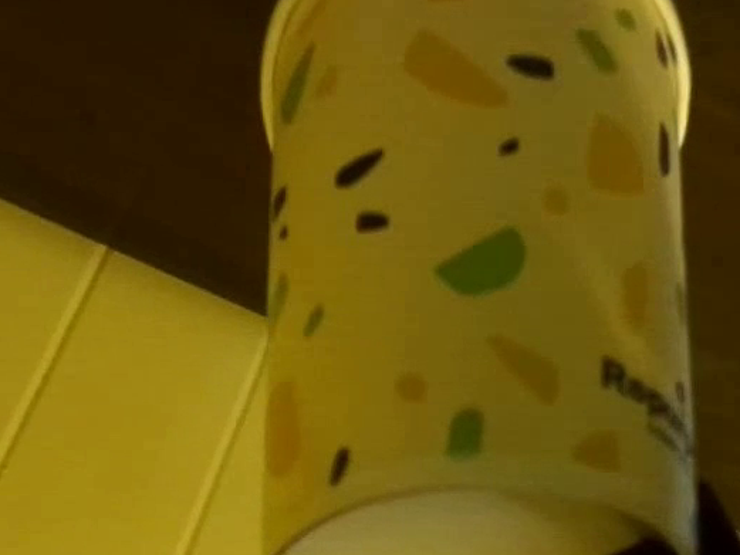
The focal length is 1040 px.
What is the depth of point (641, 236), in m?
0.154
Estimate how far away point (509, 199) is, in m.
0.147
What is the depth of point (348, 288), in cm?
14.8
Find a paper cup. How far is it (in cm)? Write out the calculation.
Location: (476, 48)
Opposite edges: (271, 258), (682, 253)
Apparent span = √((682 − 271)² + (258 − 253)²) = 411 px
True span ≈ 6.4 cm
Distance = focal length × true span ÷ apparent span = 1040 × 6.4 ÷ 411 = 16.2 cm
